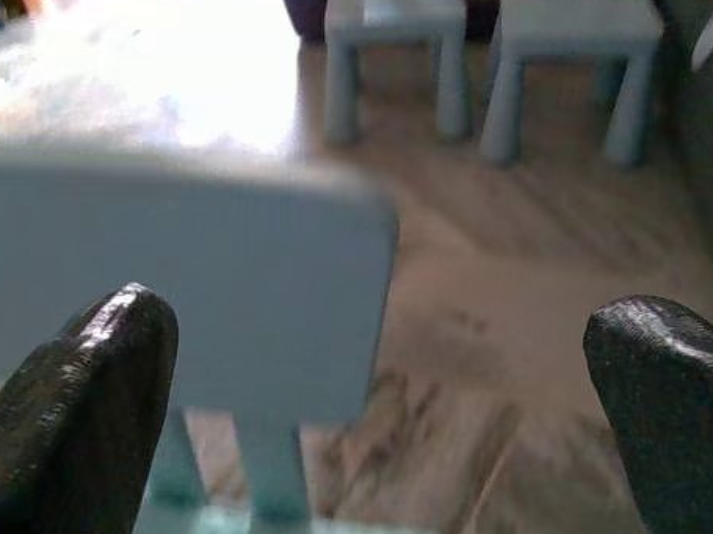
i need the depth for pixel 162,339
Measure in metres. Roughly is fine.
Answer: 0.09 metres.
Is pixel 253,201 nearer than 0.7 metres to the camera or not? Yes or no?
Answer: Yes
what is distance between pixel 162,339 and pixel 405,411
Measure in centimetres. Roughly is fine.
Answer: Estimated: 94 centimetres.
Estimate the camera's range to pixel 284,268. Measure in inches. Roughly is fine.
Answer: Its depth is about 13 inches.
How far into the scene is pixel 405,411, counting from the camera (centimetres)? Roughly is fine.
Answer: That's 101 centimetres.
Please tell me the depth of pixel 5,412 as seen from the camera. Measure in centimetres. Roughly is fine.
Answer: Depth: 6 centimetres.
